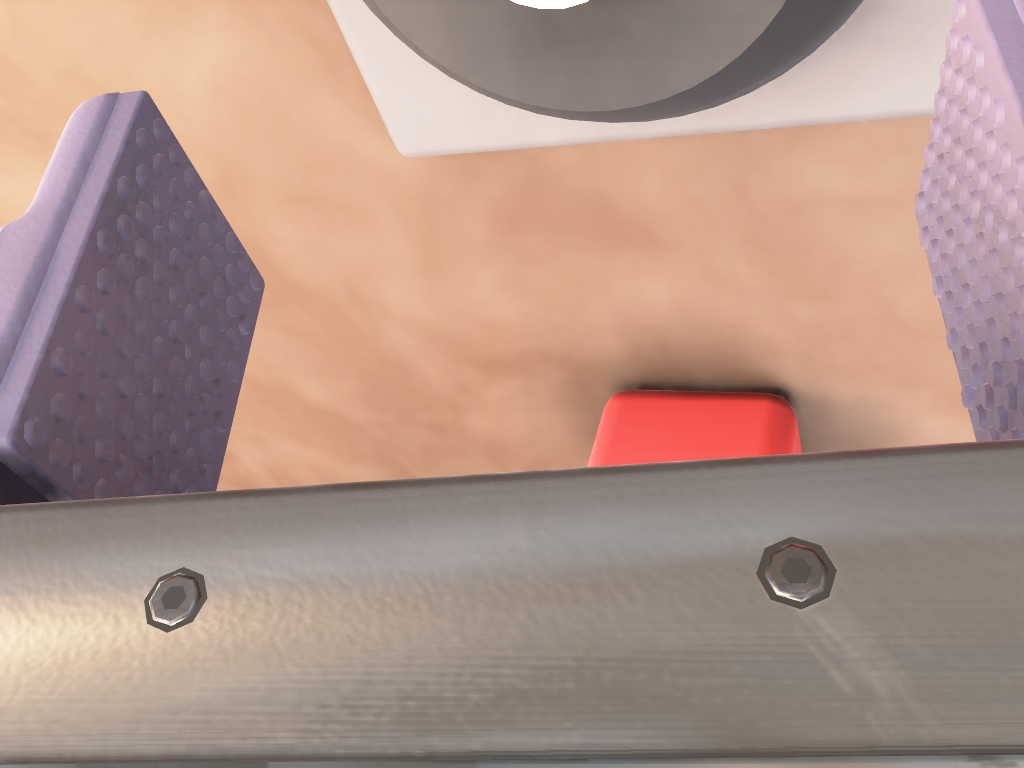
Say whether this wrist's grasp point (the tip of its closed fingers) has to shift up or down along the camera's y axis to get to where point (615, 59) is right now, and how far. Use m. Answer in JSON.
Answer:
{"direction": "up", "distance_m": 0.023}

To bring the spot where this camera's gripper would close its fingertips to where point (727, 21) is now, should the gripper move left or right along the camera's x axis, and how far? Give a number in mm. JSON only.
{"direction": "right", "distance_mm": 28}

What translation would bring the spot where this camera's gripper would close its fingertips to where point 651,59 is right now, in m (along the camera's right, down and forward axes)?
(0.018, -0.022, 0.030)

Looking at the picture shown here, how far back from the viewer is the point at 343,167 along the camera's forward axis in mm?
249

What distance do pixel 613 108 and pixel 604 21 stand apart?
0.017 meters

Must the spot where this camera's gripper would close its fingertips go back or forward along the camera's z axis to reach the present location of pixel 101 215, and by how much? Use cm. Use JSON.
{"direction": "back", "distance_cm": 1.8}

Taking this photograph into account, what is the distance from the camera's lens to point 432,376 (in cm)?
31.0

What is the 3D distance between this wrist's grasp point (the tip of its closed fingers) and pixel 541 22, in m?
0.041

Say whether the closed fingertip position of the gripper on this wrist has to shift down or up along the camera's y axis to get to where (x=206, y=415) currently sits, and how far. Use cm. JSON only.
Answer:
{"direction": "down", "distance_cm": 3.5}

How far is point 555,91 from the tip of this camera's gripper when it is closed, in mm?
45

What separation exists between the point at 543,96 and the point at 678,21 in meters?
0.028

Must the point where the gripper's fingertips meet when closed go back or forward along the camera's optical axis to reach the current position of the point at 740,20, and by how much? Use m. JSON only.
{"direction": "forward", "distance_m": 0.021}

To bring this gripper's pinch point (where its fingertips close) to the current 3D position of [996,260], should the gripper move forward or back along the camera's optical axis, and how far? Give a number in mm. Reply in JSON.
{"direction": "back", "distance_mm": 28}

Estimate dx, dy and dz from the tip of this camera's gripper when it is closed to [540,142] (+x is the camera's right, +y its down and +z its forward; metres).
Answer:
(0.001, -0.022, 0.084)

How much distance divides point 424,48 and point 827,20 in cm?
6.7

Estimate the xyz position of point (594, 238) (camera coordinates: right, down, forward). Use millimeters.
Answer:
(21, -36, 243)

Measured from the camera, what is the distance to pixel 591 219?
23.8cm

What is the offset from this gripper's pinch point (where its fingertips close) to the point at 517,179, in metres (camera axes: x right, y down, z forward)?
(-0.004, -0.019, 0.107)

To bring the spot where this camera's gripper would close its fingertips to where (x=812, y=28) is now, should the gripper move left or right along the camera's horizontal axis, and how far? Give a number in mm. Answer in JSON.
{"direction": "right", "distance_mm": 43}

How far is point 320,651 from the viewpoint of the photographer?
6.6cm
